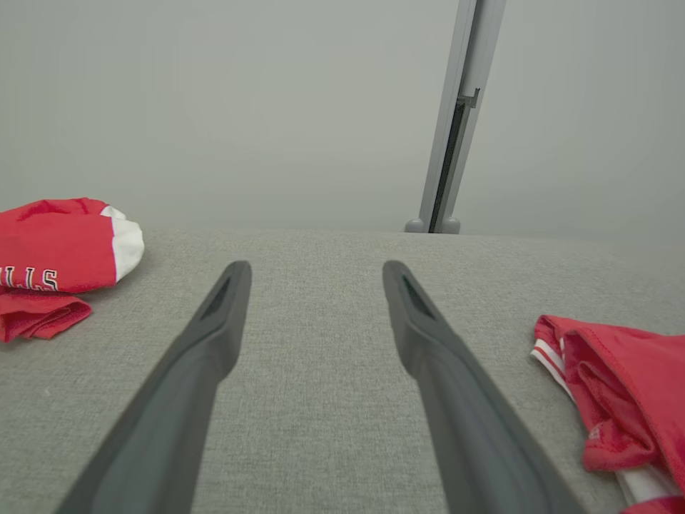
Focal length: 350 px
Input: Tell me the distance between the surface at 497,173 and the surface at 53,144. [cm]
Output: 89.7
Input: What's the z-distance of the surface at 473,109 from the camera in cm?
Output: 68.3
Input: Let me know the depth of the surface at 362,452. [cm]
Output: 18.0
